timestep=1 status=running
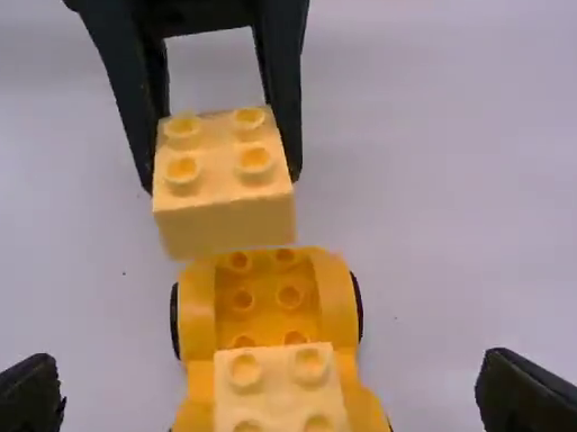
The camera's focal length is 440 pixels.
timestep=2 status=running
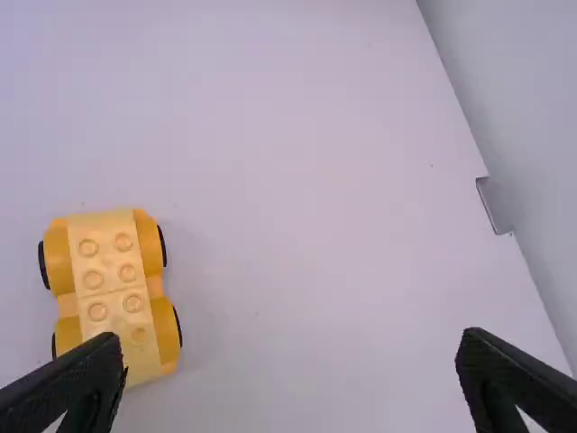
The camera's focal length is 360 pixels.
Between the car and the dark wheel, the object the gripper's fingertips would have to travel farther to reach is the dark wheel.
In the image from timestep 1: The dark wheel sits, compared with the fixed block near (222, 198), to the right in the photo.
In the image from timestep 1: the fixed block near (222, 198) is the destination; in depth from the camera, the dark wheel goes closer
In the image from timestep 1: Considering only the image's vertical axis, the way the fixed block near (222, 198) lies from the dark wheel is up.
